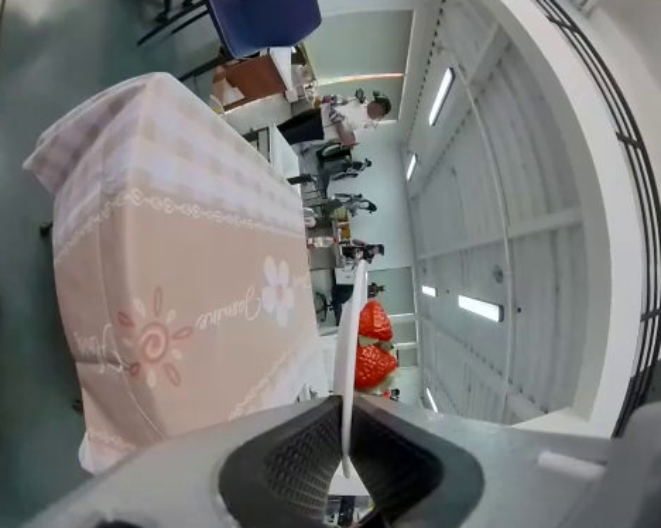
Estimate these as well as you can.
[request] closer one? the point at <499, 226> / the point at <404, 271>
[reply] The point at <499, 226> is closer.
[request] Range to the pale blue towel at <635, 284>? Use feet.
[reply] I don't see any pale blue towel in this image.
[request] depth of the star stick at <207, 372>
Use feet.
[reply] No star stick in view, so I can't say.
